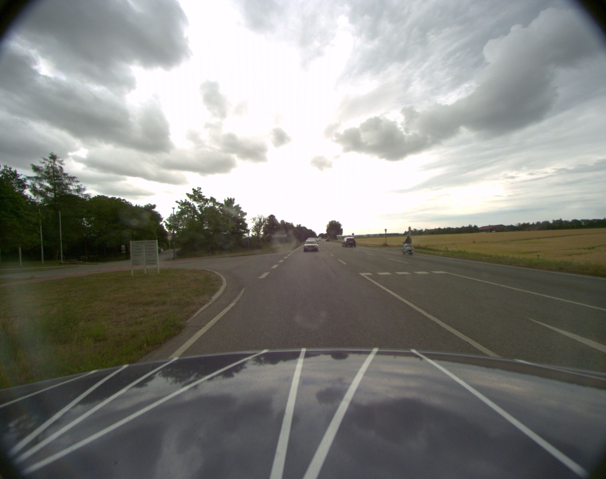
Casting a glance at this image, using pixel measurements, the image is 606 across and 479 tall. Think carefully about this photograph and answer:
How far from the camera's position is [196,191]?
30382 millimetres

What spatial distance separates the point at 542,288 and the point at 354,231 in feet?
162

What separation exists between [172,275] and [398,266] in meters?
12.1

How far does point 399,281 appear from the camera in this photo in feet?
26.0

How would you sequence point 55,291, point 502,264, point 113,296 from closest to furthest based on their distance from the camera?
1. point 113,296
2. point 55,291
3. point 502,264

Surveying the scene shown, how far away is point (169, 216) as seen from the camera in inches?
1375

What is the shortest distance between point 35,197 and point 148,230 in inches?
603

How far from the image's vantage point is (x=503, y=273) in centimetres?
916

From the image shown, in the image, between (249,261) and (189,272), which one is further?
(249,261)

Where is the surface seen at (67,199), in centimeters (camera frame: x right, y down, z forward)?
(-3507, -624, 3152)

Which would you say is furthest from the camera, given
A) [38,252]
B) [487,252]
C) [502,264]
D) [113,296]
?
[38,252]

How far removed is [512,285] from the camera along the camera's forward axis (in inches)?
275

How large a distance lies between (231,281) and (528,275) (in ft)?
39.3

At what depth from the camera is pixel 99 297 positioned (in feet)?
21.5

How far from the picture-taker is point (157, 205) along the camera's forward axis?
61526 mm

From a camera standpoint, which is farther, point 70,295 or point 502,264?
point 502,264

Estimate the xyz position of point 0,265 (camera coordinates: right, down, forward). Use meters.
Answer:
(-35.28, 2.75, 24.74)

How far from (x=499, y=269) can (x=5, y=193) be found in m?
37.6

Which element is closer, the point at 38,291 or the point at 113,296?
the point at 113,296

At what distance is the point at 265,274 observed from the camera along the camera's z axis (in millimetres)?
10400

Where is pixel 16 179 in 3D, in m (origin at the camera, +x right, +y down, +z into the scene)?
(-35.92, -7.83, 26.59)

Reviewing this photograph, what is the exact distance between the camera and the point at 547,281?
740cm

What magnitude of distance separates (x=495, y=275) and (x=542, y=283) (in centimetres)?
147
